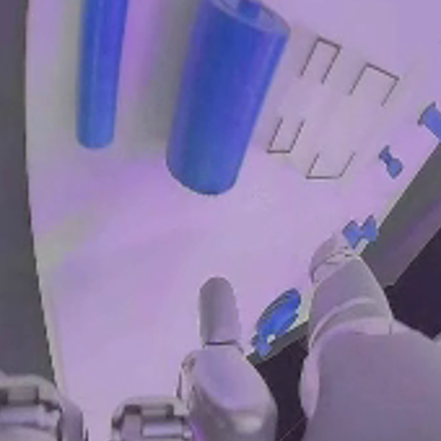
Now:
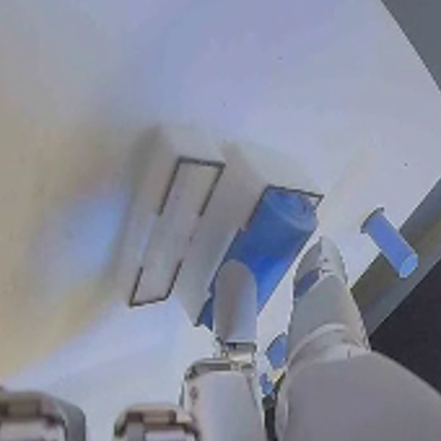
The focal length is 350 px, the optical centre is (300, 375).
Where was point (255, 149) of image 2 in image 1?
[354, 40]
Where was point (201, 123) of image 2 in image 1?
[326, 17]
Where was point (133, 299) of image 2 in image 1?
[273, 141]
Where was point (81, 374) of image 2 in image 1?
[216, 216]
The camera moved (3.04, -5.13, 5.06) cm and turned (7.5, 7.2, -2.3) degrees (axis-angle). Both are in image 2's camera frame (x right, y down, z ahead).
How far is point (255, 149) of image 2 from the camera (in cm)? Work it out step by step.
In image 1: (354, 40)
Lens distortion: too large to triangulate
Depth ~ 12.0 cm
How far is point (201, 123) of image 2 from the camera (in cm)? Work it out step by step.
In image 1: (326, 17)
Lens distortion: too large to triangulate
Depth ~ 9.6 cm
